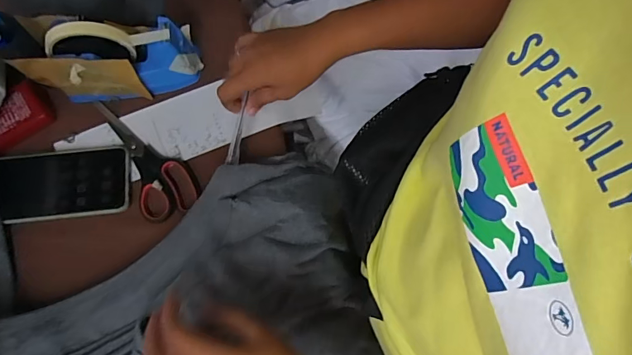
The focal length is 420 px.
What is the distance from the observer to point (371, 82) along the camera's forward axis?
666 millimetres

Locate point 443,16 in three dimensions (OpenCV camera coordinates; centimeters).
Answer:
(11.7, -14.7, 38.1)

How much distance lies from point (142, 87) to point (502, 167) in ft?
1.427

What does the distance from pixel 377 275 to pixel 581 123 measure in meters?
0.197

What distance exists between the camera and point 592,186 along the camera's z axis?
6.48 inches

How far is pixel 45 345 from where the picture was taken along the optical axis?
1.367 feet

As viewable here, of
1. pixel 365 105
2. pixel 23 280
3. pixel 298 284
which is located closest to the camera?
pixel 298 284

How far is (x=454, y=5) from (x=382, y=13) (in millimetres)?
64

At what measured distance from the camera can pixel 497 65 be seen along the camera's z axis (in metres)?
0.190

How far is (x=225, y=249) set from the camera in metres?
0.431

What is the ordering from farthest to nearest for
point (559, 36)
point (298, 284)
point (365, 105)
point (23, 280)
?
point (365, 105) > point (23, 280) > point (298, 284) > point (559, 36)

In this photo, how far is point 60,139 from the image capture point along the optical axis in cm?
50.0

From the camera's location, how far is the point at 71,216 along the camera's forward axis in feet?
1.556

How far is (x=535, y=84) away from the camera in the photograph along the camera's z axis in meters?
0.179

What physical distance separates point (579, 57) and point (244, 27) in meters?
0.480

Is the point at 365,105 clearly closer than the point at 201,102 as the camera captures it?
No

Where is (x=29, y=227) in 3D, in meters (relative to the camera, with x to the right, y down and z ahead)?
(-0.326, 0.057, 0.474)

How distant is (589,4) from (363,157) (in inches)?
9.77

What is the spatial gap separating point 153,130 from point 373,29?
28.5 centimetres

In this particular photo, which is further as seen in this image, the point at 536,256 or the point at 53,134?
the point at 53,134

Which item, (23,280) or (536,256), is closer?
(536,256)

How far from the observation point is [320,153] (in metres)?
0.676

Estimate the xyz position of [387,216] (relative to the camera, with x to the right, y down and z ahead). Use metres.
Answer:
(0.058, 0.032, 0.335)
